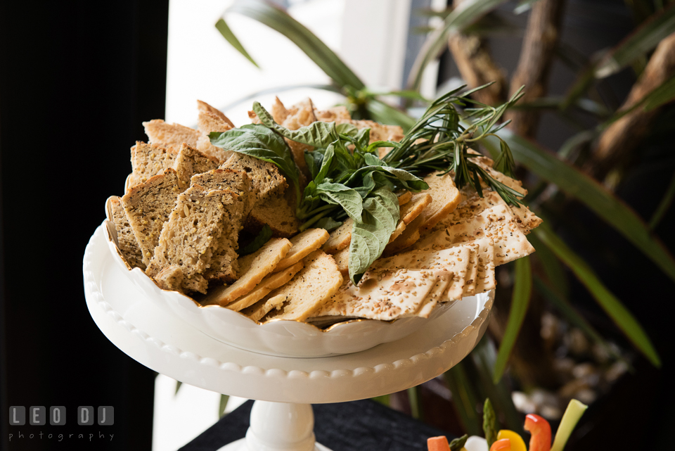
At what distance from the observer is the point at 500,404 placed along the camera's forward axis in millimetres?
1016

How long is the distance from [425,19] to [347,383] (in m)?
1.86

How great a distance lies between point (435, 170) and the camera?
60 cm

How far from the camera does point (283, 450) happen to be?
607 millimetres

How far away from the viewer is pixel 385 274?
46 cm

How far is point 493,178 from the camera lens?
0.56m

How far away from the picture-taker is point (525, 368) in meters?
1.52

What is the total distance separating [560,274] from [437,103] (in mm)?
814

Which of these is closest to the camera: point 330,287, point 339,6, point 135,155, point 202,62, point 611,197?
point 330,287

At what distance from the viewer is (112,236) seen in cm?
49

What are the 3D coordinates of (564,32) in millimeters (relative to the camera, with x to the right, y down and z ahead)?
(742, -630, 1710)

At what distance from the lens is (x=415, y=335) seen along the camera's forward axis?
1.64ft

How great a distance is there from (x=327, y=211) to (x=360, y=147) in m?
0.07

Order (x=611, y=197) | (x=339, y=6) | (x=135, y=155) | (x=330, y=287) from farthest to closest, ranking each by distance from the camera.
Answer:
1. (x=339, y=6)
2. (x=611, y=197)
3. (x=135, y=155)
4. (x=330, y=287)

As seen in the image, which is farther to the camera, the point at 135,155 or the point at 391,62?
the point at 391,62

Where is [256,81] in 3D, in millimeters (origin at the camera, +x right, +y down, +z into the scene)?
(-263, -464, 1690)

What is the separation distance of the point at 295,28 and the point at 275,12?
0.05m

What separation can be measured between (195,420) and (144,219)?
1.27 m

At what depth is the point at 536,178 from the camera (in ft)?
6.00

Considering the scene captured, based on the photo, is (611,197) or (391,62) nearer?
(611,197)

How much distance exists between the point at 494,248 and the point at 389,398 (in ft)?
1.93

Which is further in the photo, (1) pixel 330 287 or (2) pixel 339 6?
(2) pixel 339 6

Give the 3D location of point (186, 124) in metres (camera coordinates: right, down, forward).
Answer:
(-0.38, -0.26, 1.33)
